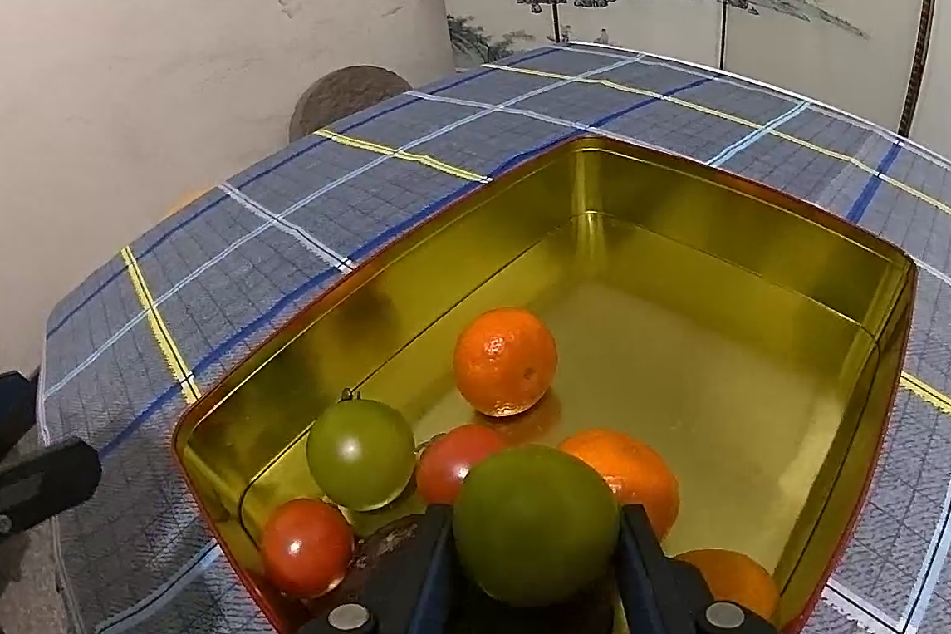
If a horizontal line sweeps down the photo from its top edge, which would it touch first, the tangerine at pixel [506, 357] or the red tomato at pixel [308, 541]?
the tangerine
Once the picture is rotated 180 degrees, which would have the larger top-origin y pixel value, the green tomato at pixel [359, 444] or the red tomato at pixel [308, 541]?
the green tomato
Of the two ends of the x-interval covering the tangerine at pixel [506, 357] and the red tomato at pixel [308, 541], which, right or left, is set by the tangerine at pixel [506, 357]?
right
